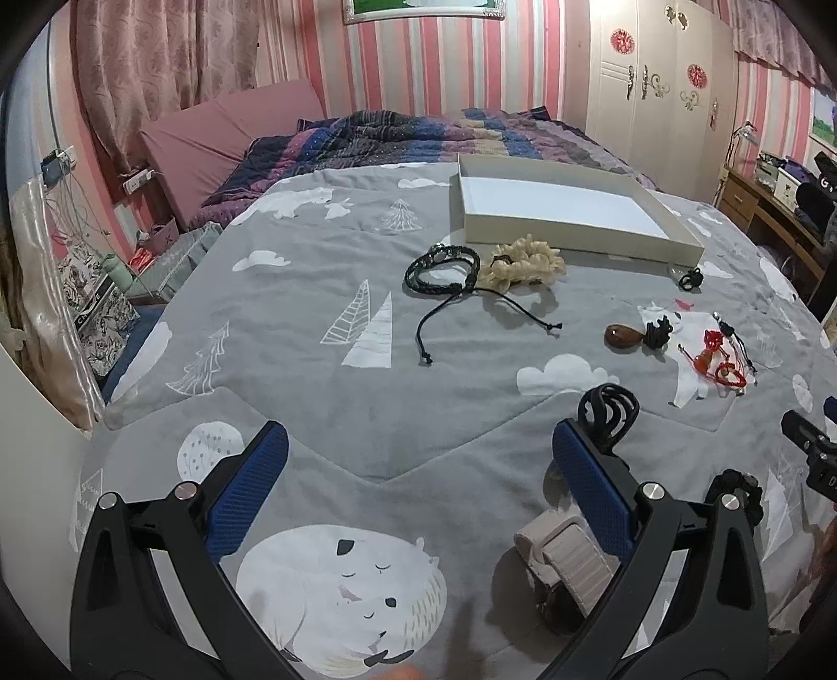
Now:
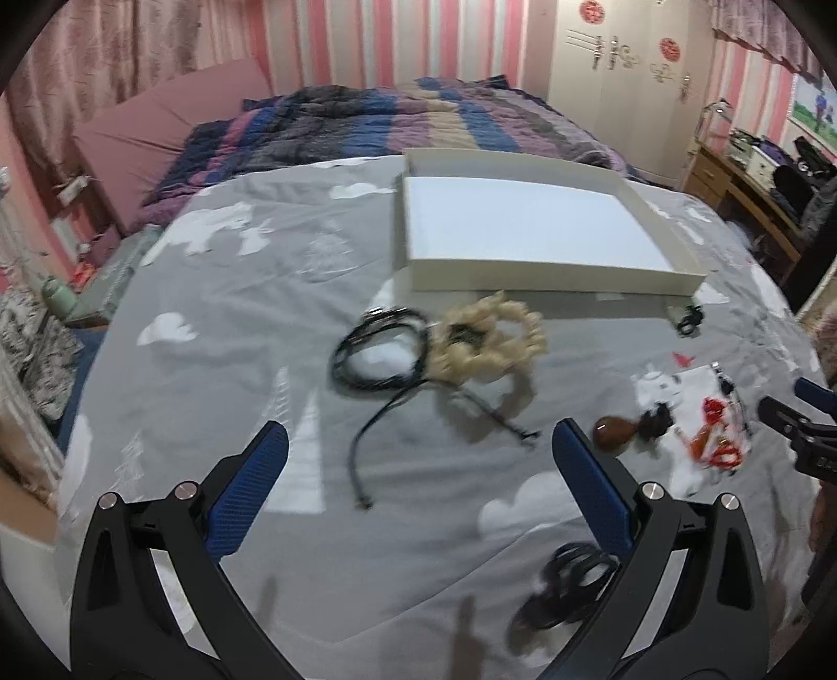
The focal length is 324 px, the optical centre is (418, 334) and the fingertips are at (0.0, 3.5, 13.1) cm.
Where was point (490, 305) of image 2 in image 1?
[523, 244]
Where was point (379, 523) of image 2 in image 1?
[436, 375]
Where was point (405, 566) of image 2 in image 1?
[456, 407]
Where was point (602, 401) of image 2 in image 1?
[613, 316]
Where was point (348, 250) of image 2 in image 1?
[416, 217]
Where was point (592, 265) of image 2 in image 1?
[603, 228]
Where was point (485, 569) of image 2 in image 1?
[523, 418]
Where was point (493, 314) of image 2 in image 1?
[525, 250]
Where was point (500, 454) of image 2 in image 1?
[532, 337]
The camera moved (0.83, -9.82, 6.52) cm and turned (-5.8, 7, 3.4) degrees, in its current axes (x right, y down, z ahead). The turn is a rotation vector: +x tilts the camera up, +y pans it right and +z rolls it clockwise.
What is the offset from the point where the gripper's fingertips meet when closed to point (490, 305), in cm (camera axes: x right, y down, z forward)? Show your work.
Same point in image 1: (523, 244)
Lens distortion: too large to triangulate
Depth by eye ~ 21.4 cm
Right of the camera = (x - centre x) * depth / focal length = (490 - 418) * 21.4 / 324 = 4.8 cm
Down from the camera = (y - centre y) * depth / focal length = (305 - 334) * 21.4 / 324 = -1.9 cm
From the fingertips = (right, down, depth) - fingertips = (4.8, -1.9, 21.4) - (0.0, 3.5, 13.1) = (4.8, -5.4, 8.3) cm
Between the fingers? no
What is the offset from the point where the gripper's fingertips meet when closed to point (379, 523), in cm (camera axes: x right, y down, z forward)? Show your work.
Same point in image 1: (436, 375)
Lens distortion: too large to triangulate
Depth by eye ~ 15.5 cm
Right of the camera ~ -2.1 cm
Down from the camera ~ 10.4 cm
From the fingertips = (right, down, depth) - fingertips = (-2.1, 10.4, 15.5) - (0.0, 3.5, 13.1) = (-2.1, 6.9, 2.4) cm
Between the fingers? no
